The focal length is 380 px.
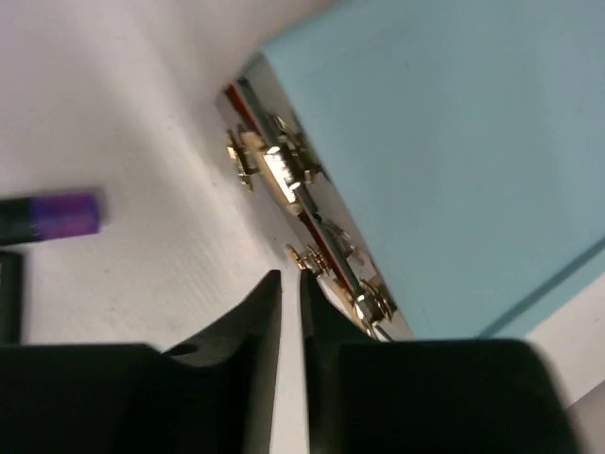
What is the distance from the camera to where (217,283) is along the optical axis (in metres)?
0.276

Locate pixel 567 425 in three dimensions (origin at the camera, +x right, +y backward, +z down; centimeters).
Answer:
(2.1, -2.9, 1.6)

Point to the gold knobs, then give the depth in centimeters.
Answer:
(274, 170), 15.0 centimeters

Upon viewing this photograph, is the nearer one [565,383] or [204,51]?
[204,51]

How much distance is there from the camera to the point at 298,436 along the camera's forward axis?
12.99 inches

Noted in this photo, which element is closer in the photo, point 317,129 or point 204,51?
point 317,129

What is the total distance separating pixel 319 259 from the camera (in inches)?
9.10

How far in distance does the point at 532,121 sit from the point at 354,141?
79 millimetres

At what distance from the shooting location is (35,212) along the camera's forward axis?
0.713 ft

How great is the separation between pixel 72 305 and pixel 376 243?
0.218 metres

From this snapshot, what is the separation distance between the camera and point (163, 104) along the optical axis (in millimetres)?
237

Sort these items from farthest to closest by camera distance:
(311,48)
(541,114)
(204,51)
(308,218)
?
1. (204,51)
2. (308,218)
3. (541,114)
4. (311,48)

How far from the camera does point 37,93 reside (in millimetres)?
216

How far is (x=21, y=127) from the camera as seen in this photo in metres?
0.217

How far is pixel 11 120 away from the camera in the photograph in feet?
0.706

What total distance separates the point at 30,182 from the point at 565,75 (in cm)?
28.4

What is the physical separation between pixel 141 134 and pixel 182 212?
5.6cm

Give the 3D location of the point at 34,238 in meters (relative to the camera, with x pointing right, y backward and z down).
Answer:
(-0.162, -0.221, 0.005)
